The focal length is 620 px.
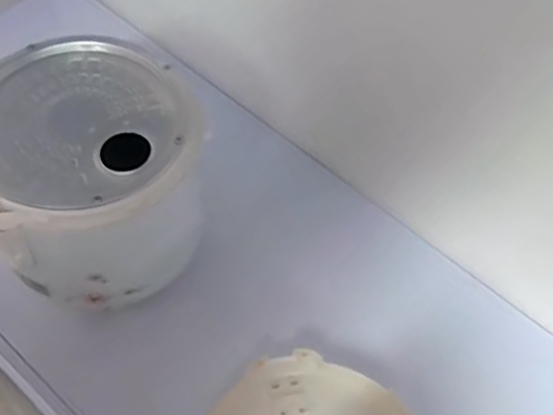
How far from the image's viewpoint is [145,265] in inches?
23.70

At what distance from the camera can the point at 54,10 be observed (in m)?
0.953

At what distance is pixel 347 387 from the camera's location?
22.44 inches

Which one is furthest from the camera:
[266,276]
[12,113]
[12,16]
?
[12,16]

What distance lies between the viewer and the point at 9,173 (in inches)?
19.67

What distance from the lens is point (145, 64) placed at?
1.844 ft

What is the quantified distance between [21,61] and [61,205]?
169 millimetres

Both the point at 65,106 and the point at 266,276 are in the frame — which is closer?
the point at 65,106

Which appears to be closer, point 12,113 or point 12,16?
point 12,113

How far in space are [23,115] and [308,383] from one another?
35.1cm

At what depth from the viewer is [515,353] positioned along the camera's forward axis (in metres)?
0.735

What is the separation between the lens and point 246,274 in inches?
26.25

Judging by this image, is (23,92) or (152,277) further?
(152,277)

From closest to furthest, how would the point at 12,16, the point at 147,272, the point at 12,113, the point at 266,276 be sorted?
the point at 12,113
the point at 147,272
the point at 266,276
the point at 12,16

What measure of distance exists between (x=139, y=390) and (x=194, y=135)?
0.300m

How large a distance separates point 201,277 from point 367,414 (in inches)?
8.84

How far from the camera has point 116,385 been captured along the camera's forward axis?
2.189 feet

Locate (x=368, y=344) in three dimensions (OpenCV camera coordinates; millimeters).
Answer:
(106, 157, 708)

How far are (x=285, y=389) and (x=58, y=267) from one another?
9.59 inches

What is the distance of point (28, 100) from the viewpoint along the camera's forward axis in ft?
1.789

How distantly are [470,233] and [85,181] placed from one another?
0.503 metres

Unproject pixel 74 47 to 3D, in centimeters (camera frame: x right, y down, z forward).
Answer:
(-18.9, -14.9, 58.2)

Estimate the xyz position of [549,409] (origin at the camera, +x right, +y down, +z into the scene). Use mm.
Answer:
(308, 228, 701)
